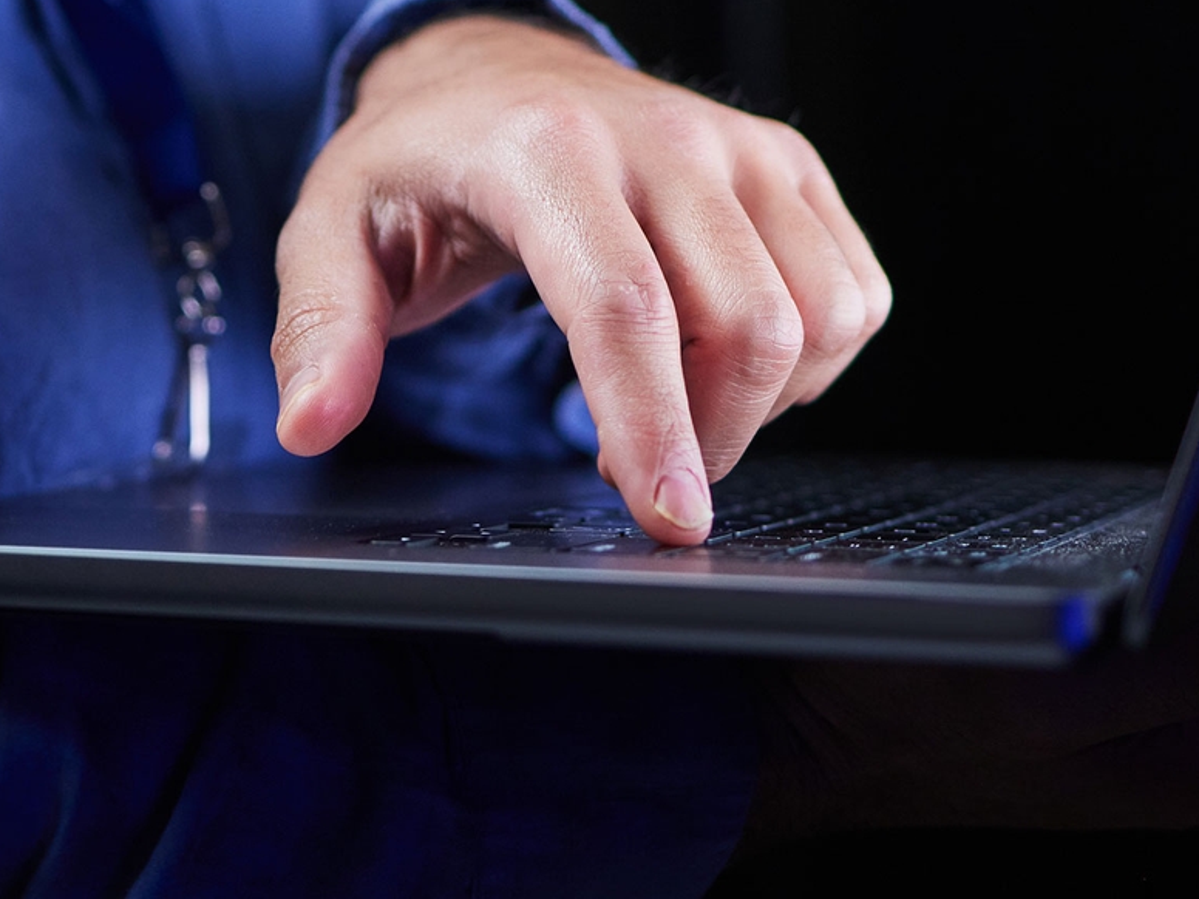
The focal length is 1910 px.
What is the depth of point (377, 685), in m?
0.334
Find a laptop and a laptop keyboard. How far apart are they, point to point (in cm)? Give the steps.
Laptop: at (581, 541), depth ≈ 30.7 cm
Laptop keyboard: at (839, 516), depth ≈ 36.1 cm
Offset across the image ≈ 5.2 cm
Depth offset = 36.1 - 30.7 = 5.4 cm
Straight-line distance = √(offset across the image² + depth offset²) = √(5.2² + 5.4²) = 7.5 cm
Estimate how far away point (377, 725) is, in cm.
33.0
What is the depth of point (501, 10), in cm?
51.2
